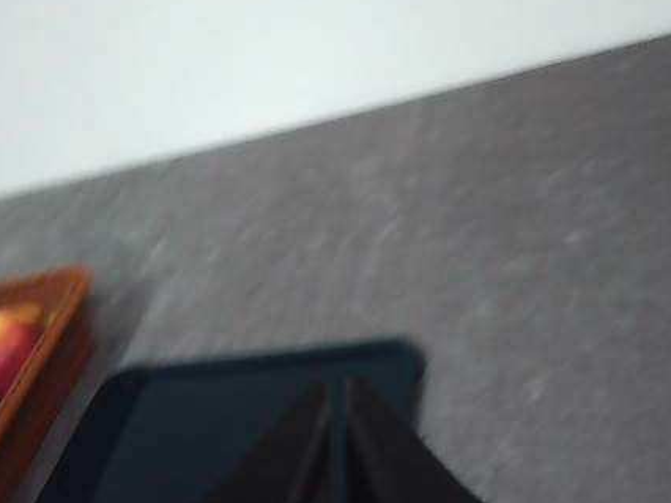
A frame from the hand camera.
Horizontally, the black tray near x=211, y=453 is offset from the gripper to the left.
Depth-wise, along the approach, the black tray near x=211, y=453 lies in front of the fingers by 0.284 metres.
